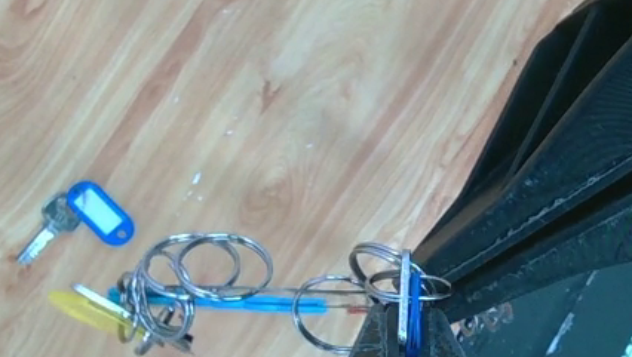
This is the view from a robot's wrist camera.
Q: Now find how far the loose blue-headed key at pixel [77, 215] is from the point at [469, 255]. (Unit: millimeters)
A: 356 mm
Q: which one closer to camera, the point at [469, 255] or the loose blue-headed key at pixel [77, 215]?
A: the point at [469, 255]
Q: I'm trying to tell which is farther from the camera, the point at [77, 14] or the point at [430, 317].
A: the point at [77, 14]
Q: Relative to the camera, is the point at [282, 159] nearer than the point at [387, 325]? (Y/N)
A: N
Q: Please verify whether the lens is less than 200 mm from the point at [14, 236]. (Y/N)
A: N
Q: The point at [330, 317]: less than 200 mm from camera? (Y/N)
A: N
